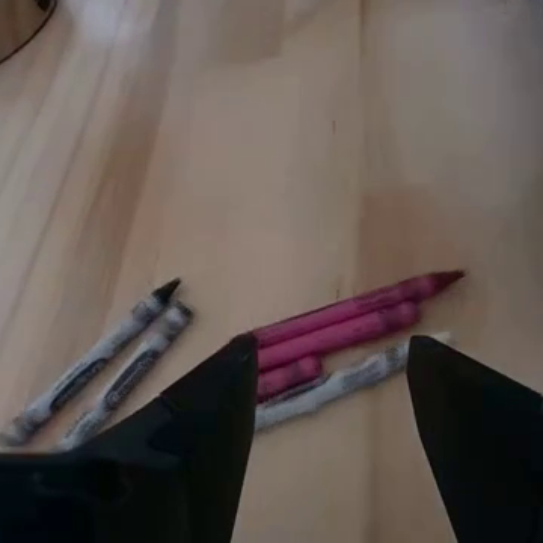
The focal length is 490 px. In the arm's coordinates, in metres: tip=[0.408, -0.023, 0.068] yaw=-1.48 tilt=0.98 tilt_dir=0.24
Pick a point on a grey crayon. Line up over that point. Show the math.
Grey crayon: at (344, 382)
Going straight down, the gripper lands at: (365, 445)
Error right in the picture ≈ -0.005 m
Error up in the picture ≈ 0.021 m
Picture right, in the arm's axes = (cos(yaw), sin(yaw)) = (cos(-1.48), sin(-1.48)) = (0.091, -0.996)
Picture up, in the arm's axes = (-sin(yaw), cos(yaw)) = (0.996, 0.091)
Move = error right · picture right + error up · picture up = -0.005 · (0.091, -0.996) + 0.021 · (0.996, 0.091) = (0.020, 0.007) m
New position = tip + move = (0.408, -0.023) + (0.020, 0.007) = (0.428, -0.016) m
Distance to move = √(0.020² + 0.007²) = 0.021 m
Lined up before the move (within 0.02 m)? 0.021 ≥ 0.02, so no
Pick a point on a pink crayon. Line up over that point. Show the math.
Pink crayon: at (284, 377)
Going straight down, the gripper lands at: (365, 445)
Error right in the picture ≈ -0.027 m
Error up in the picture ≈ 0.024 m
Picture right, in the arm's axes = (cos(yaw), sin(yaw)) = (cos(-1.48), sin(-1.48)) = (0.091, -0.996)
Picture up, in the arm's axes = (-sin(yaw), cos(yaw)) = (0.996, 0.091)
Move = error right · picture right + error up · picture up = -0.027 · (0.091, -0.996) + 0.024 · (0.996, 0.091) = (0.021, 0.029) m
New position = tip + move = (0.408, -0.023) + (0.021, 0.029) = (0.429, 0.006) m
Distance to move = √(0.021² + 0.029²) = 0.036 m
Lined up before the move (within 0.02 m)? 0.036 ≥ 0.02, so no
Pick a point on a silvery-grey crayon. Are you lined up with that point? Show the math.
Silvery-grey crayon: at (50, 401)
Going straight down, the gripper lands at: (365, 445)
Error right in the picture ≈ -0.124 m
Error up in the picture ≈ 0.023 m
Picture right, in the arm's axes = (cos(yaw), sin(yaw)) = (cos(-1.48), sin(-1.48)) = (0.091, -0.996)
Picture up, in the arm's axes = (-sin(yaw), cos(yaw)) = (0.996, 0.091)
Move = error right · picture right + error up · picture up = -0.124 · (0.091, -0.996) + 0.023 · (0.996, 0.091) = (0.012, 0.126) m
New position = tip + move = (0.408, -0.023) + (0.012, 0.126) = (0.420, 0.103) m
Distance to move = √(0.012² + 0.126²) = 0.127 m
Lined up (within 0.02 m)? 0.127 ≥ 0.02, so no
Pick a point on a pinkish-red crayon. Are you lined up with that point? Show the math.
Pinkish-red crayon: at (415, 288)
Going straight down, the gripper lands at: (365, 445)
Error right in the picture ≈ 0.023 m
Error up in the picture ≈ 0.053 m
Picture right, in the arm's axes = (cos(yaw), sin(yaw)) = (cos(-1.48), sin(-1.48)) = (0.091, -0.996)
Picture up, in the arm's axes = (-sin(yaw), cos(yaw)) = (0.996, 0.091)
Move = error right · picture right + error up · picture up = 0.023 · (0.091, -0.996) + 0.053 · (0.996, 0.091) = (0.055, -0.018) m
New position = tip + move = (0.408, -0.023) + (0.055, -0.018) = (0.463, -0.041) m
Distance to move = √(0.055² + (-0.018)²) = 0.058 m
Lined up (within 0.02 m)? 0.058 ≥ 0.02, so no
